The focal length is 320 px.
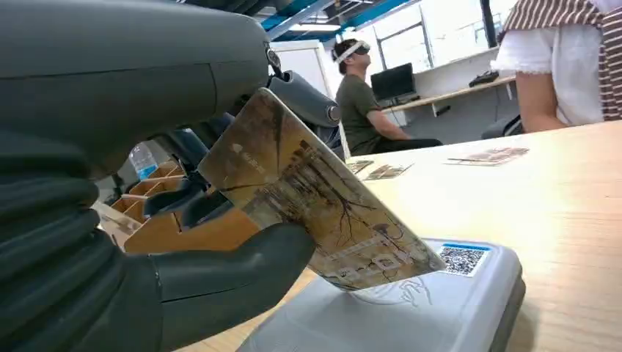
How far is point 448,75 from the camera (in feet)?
8.424

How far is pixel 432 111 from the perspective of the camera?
8.279 feet

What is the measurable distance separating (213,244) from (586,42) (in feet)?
2.612

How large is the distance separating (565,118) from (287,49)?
623 mm

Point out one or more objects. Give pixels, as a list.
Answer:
- grey sensor (411, 309)
- card (323, 213)

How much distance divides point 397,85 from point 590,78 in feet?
7.412

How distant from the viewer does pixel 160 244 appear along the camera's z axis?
19.1cm

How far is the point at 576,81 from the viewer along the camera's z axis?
0.644 metres

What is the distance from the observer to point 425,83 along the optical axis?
106.26 inches

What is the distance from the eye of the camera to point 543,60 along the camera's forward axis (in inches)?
26.34

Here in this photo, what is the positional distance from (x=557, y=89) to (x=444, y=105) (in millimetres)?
1908

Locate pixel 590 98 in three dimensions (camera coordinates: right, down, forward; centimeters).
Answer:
(56.7, -16.4, 64.1)

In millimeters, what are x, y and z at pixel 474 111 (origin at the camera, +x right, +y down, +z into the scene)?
(1203, -500, 2368)

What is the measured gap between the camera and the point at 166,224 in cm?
19.3

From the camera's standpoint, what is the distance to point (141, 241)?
185 mm
